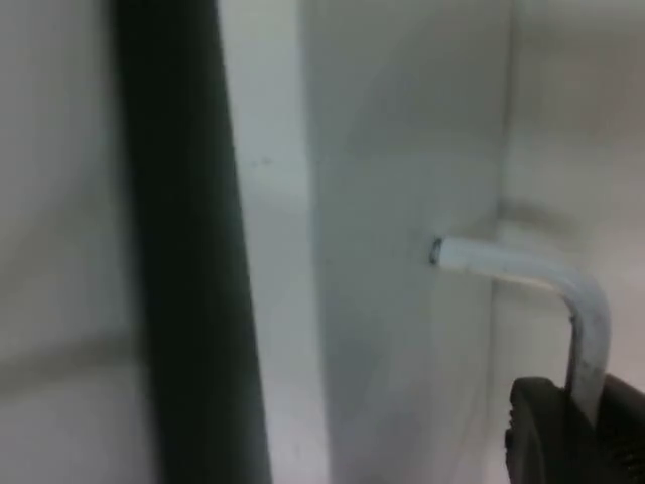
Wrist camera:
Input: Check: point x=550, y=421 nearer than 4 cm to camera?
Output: No
